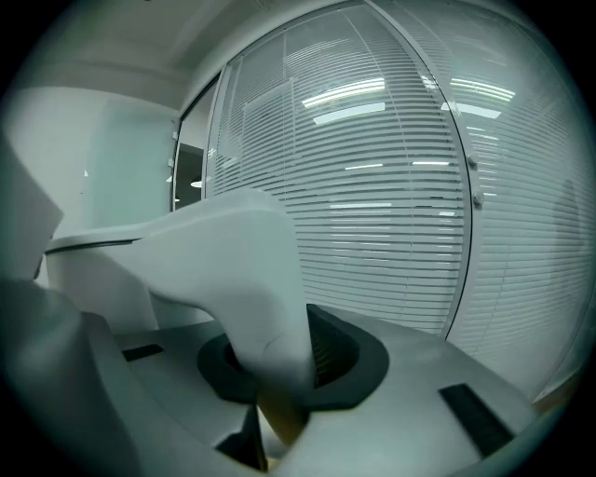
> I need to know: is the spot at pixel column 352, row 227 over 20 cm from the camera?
yes
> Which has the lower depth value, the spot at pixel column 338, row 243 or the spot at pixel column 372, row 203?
spot at pixel column 372, row 203
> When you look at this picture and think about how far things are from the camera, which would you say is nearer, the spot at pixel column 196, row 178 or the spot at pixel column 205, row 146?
spot at pixel column 205, row 146
